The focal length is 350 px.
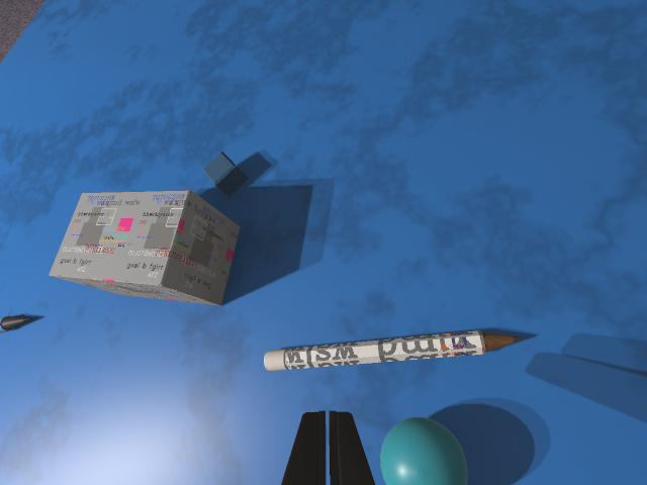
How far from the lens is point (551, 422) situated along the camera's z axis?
0.155m

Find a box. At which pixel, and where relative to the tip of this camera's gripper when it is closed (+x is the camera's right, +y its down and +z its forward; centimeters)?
[149, 246], offset (-9.5, -5.7, 7.4)

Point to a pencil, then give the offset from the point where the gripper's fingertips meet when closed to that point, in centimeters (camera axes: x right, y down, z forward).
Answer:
[387,350], offset (3.1, -0.5, 6.0)

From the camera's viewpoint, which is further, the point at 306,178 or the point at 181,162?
the point at 181,162

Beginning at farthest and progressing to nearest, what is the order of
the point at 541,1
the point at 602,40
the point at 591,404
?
the point at 541,1, the point at 602,40, the point at 591,404

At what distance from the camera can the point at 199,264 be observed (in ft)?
0.675

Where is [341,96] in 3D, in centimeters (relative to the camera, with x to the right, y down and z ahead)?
(1.3, -10.7, 25.8)

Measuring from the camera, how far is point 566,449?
5.91 inches

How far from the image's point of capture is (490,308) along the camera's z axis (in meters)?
0.178

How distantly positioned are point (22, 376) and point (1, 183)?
0.214 metres

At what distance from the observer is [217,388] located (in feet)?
0.683

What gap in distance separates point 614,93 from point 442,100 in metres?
0.091

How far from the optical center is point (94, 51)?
15.48 inches

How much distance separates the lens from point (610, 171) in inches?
7.23

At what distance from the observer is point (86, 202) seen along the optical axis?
22.0 centimetres

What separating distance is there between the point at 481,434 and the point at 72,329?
275mm

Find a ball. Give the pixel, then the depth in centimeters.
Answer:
[422, 455], 13.6 centimeters

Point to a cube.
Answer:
[224, 174]

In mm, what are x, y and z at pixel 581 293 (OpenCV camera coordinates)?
(123, 24, 168)

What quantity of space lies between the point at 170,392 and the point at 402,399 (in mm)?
140

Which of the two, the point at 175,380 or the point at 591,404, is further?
the point at 175,380
